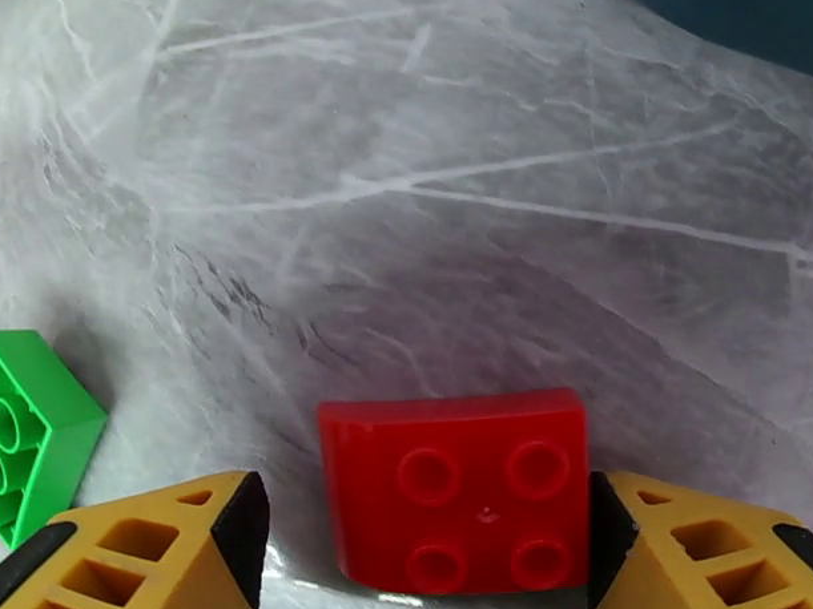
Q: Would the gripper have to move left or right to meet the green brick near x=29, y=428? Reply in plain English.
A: Relative to the end effector, the green brick near x=29, y=428 falls on the left.
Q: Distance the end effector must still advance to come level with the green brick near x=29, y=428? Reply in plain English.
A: In the gripper's forward direction, the gap from the tips to the green brick near x=29, y=428 measures 5 mm.
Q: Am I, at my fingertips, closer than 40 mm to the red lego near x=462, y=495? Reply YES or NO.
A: YES
